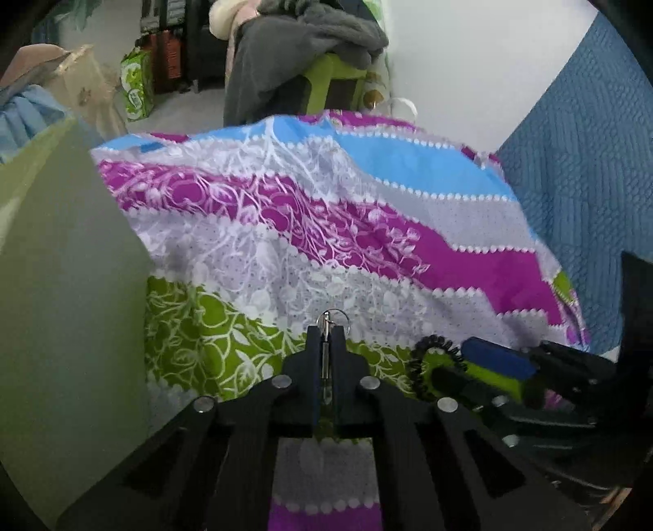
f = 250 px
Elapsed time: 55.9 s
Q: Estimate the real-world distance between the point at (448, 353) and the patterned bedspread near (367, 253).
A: 9.4 centimeters.
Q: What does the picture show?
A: A black gripper is held over a colourful striped, patterned cloth, with clothes and bags piled in the background.
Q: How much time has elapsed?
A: 55.9 s
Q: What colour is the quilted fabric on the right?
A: Blue
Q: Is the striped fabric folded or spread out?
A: It is spread out.
